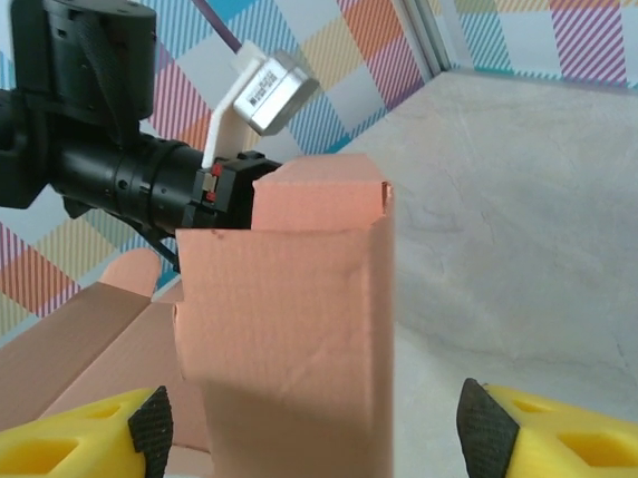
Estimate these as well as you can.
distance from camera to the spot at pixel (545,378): 313 mm.
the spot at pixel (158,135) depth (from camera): 668 mm.
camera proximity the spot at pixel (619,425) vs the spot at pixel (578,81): The spot at pixel (619,425).
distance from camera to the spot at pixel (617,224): 373 mm.
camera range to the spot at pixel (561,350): 322 mm.
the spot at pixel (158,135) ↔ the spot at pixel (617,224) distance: 598 mm.
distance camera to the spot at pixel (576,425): 70 mm.
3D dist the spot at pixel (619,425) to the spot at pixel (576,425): 7 mm.
